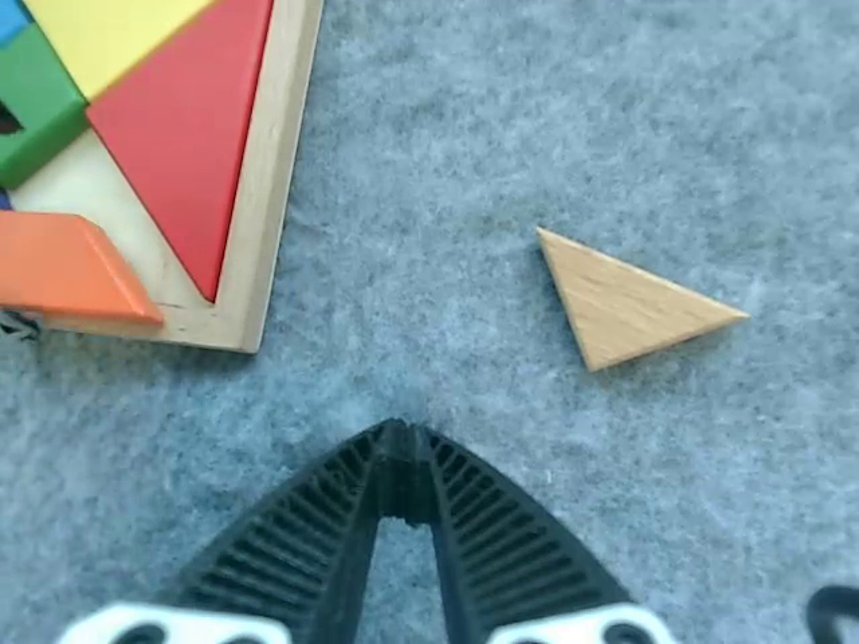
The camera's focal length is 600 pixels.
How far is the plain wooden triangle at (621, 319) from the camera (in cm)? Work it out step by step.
Actual size: about 2.3 cm
Edge pixels: (602, 368), (643, 269)
Apparent size = sqrt((643 - 602)^2 + (368 - 269)^2) = 107 px
Depth = focal length * actual size / apparent size = 600 * 2.3 / 107 = 12.9 cm
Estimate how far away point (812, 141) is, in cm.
13.3
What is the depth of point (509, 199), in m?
0.14
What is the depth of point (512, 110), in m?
0.15
